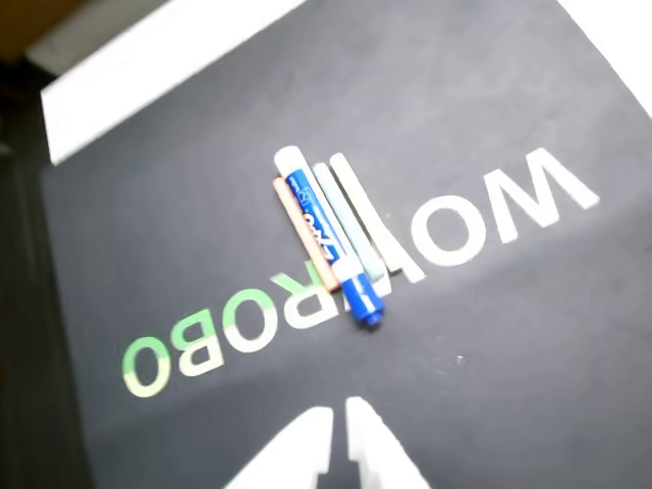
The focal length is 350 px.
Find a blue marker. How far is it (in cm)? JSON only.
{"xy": [368, 306], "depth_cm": 19.4}
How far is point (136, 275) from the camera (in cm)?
26.0
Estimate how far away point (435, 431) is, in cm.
19.0
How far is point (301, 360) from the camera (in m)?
0.216
